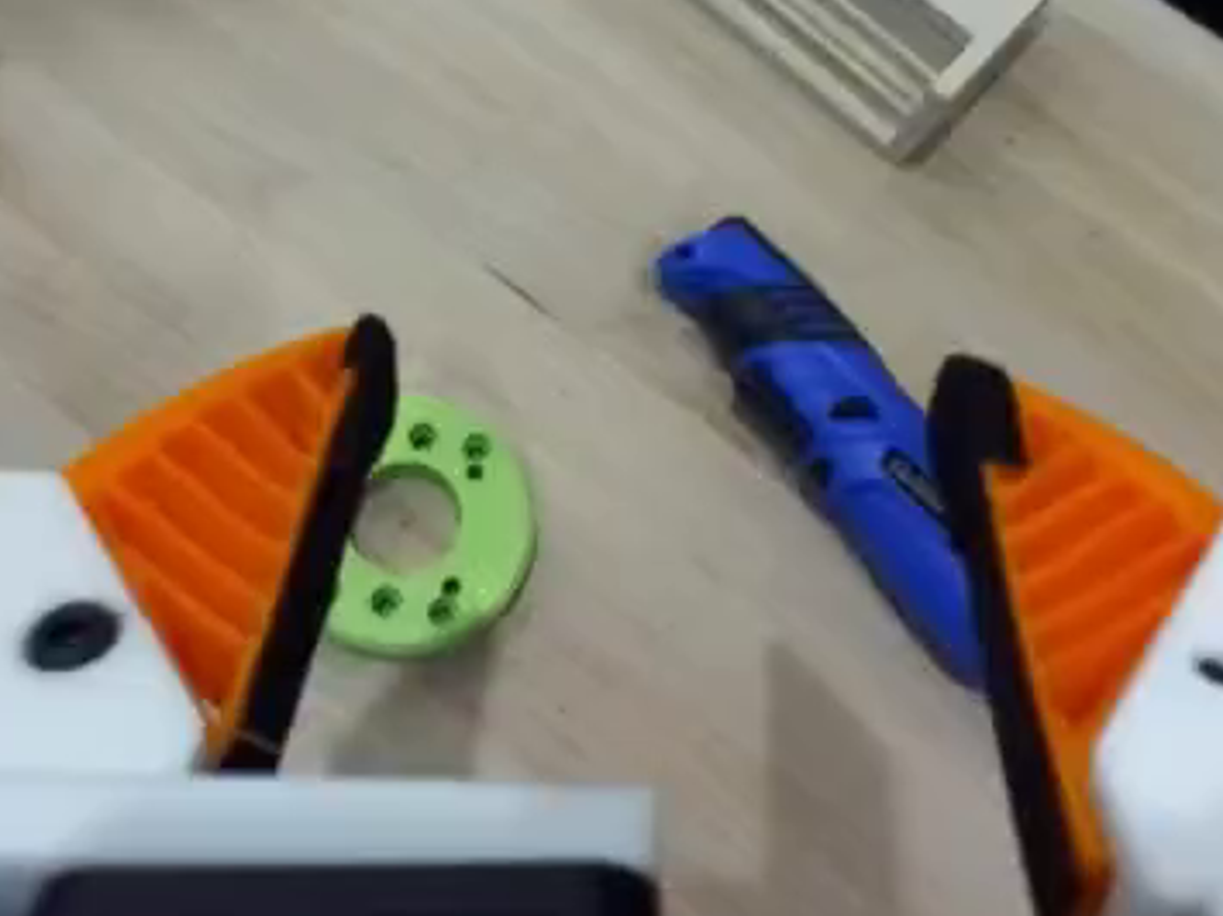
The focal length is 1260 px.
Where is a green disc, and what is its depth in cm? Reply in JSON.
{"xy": [401, 614], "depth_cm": 40.9}
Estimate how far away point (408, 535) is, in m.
0.437
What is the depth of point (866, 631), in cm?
45.4
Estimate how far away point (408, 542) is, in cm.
43.6
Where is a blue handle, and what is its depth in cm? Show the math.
Location: (821, 397)
Opposite edges: (801, 484), (910, 399)
Apparent span = sqrt((910 - 801)^2 + (484 - 399)^2) = 138 px
Real span: about 4.9 cm
Depth = focal length * real span / apparent span = 1260 * 4.9 / 138 = 44.7 cm
